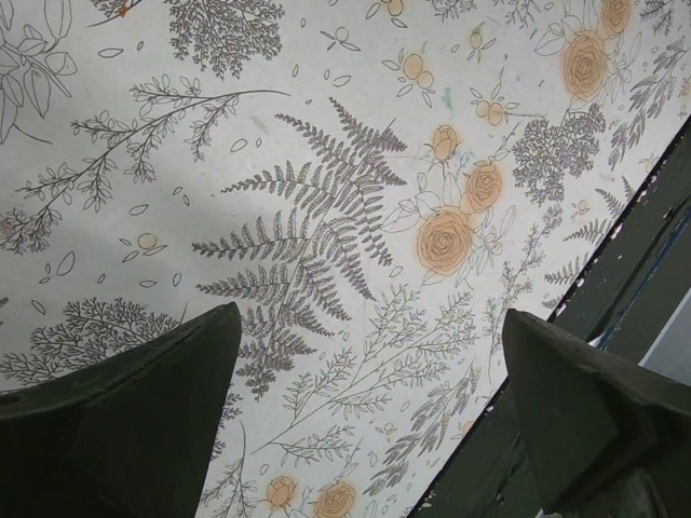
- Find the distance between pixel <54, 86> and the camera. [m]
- 0.186 metres
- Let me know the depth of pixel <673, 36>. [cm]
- 31.2 centimetres
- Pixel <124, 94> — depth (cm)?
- 19.5 centimetres
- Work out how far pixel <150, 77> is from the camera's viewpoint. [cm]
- 19.7 centimetres
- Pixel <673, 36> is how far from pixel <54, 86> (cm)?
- 37.9 centimetres
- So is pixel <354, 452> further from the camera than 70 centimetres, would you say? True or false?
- false
